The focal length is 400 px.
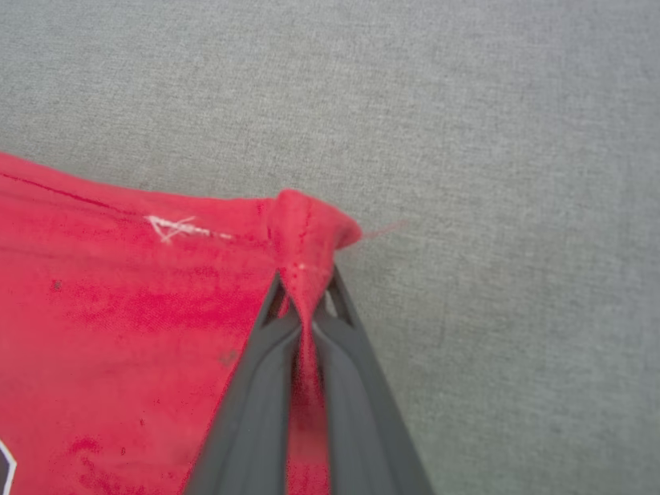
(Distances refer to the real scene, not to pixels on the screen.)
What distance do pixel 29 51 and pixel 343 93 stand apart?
0.706ft

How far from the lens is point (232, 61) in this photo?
0.707ft

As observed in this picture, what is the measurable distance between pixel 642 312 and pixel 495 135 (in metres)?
0.094

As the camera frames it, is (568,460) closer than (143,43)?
Yes

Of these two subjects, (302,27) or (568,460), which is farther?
(302,27)

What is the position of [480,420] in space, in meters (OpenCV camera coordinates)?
(0.056, 0.064, 0.149)

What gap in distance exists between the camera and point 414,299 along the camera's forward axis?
0.535ft

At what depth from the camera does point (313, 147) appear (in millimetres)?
190

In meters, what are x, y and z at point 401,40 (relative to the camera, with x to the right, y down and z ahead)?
(0.038, -0.112, 0.211)

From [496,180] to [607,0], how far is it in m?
0.136

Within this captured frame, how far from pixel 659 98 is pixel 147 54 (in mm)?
271

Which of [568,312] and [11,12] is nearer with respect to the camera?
[568,312]

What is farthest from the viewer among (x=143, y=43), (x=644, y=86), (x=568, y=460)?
(x=143, y=43)

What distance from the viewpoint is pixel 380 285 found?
0.544 feet

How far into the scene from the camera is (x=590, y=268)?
16.2cm

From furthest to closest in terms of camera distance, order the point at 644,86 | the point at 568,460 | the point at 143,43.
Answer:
1. the point at 143,43
2. the point at 644,86
3. the point at 568,460

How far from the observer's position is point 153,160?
196mm

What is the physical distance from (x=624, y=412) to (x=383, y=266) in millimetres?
102

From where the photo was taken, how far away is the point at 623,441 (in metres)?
0.144

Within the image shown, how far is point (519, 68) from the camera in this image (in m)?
0.198

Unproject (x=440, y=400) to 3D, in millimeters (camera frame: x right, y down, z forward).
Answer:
(42, 58, 152)

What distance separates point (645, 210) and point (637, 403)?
0.257ft

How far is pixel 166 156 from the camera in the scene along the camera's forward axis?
0.645 feet
